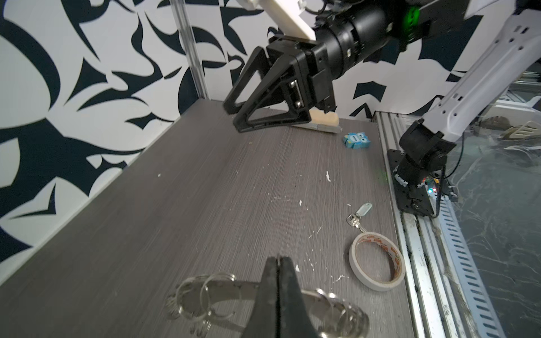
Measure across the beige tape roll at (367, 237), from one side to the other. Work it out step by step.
Actual size: about 9.6 cm
Edges: (360, 281), (393, 243)
Size in pixels = sqrt((393 - 360)^2 + (281 - 243)^2) = 50 px
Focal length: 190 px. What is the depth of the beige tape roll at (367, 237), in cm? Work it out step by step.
Distance = focal length * actual size / size in pixels = 190 * 9.6 / 50 = 36.5 cm
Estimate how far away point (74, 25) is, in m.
0.411
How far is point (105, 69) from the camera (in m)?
0.482
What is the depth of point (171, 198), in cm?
46.1
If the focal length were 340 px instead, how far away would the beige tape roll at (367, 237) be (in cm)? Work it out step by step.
Distance = focal length * actual size / size in pixels = 340 * 9.6 / 50 = 65.3 cm
